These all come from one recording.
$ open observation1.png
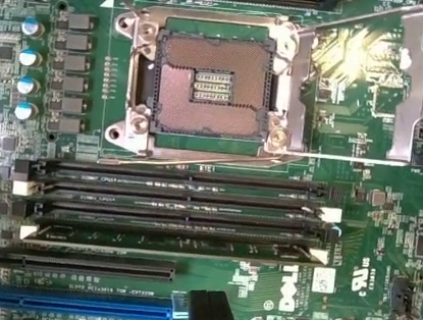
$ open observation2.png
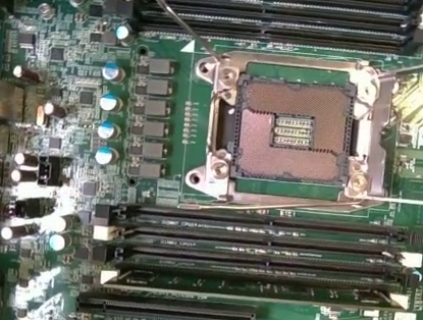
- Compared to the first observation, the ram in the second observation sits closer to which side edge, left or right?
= right
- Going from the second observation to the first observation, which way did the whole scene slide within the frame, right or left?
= left
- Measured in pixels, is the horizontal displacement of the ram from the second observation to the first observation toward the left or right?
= left
